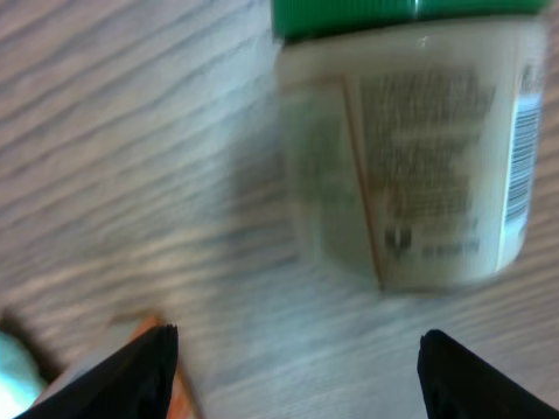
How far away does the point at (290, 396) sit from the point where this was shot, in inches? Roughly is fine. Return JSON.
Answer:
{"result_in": 7}
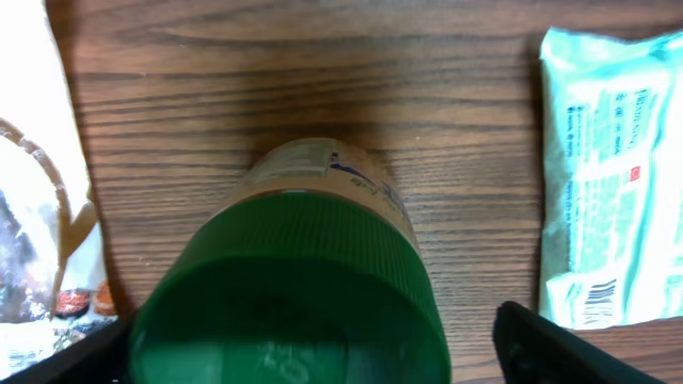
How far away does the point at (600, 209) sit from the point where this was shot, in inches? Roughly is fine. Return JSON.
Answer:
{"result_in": 5}
